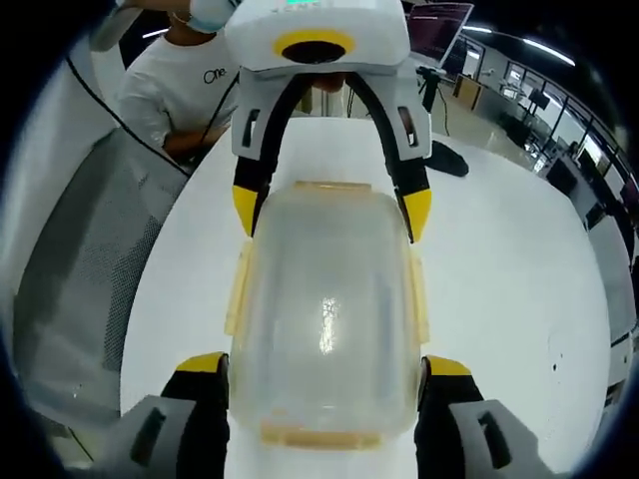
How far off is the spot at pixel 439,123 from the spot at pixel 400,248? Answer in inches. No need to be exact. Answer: 119 inches
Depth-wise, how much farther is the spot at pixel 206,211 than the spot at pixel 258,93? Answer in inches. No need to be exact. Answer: 6 inches
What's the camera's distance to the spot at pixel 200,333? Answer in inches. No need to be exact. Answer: 7 inches
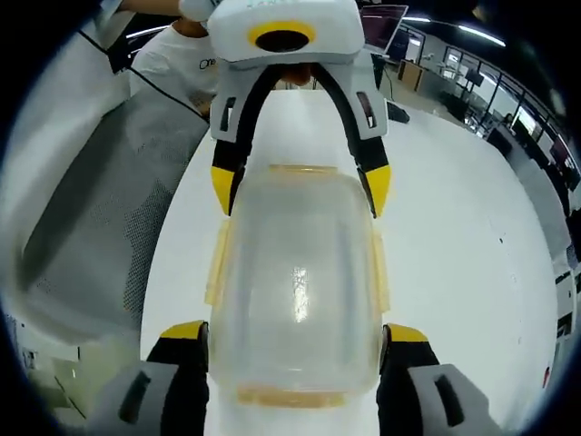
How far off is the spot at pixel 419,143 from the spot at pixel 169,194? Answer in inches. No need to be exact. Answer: 20 inches
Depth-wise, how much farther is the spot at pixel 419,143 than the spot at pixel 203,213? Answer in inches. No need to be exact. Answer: 4 inches
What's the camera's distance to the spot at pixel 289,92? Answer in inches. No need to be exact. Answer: 17 inches
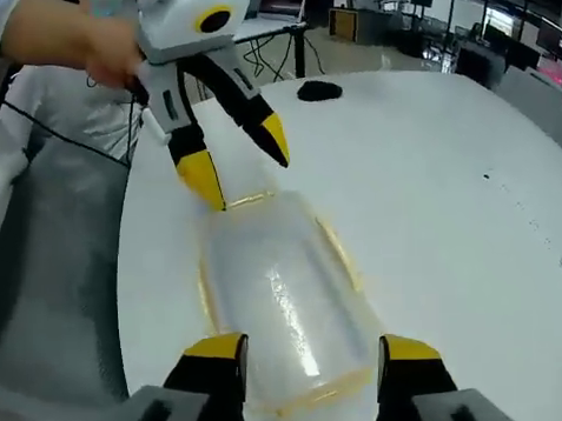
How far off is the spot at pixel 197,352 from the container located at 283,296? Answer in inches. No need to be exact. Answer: 6 inches
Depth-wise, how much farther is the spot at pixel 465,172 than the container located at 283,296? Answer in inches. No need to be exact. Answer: 4 inches
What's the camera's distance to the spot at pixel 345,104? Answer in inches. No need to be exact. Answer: 20 inches
